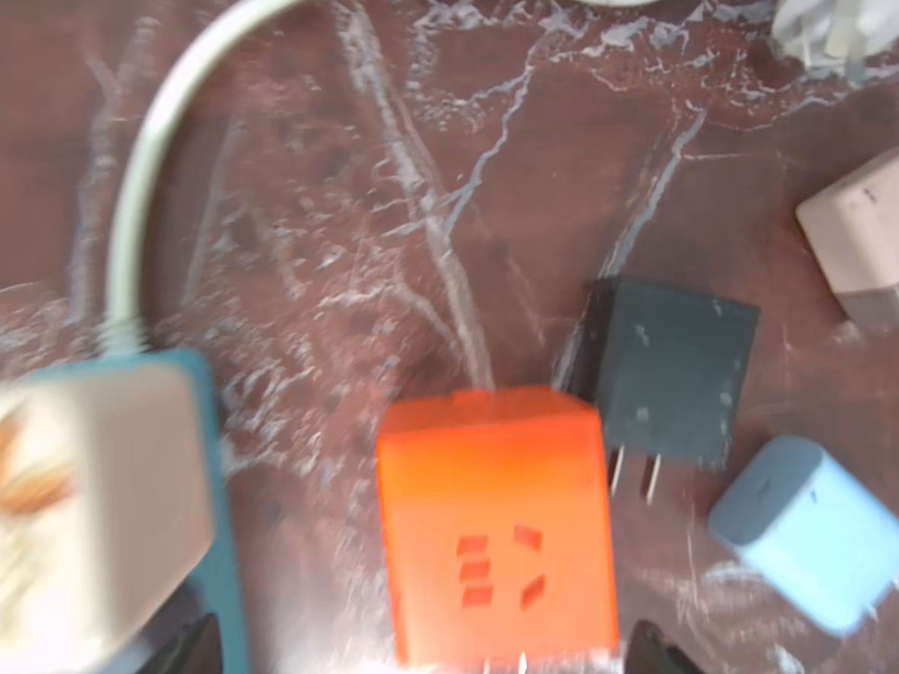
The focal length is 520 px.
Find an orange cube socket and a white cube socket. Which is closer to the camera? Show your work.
Orange cube socket: at (490, 462), depth ~ 13.2 cm
White cube socket: at (7, 516), depth ~ 10.1 cm
Comparison: 10.1 < 13.2
Answer: white cube socket
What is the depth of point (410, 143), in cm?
18.6
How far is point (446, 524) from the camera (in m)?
0.133
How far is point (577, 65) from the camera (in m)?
0.185
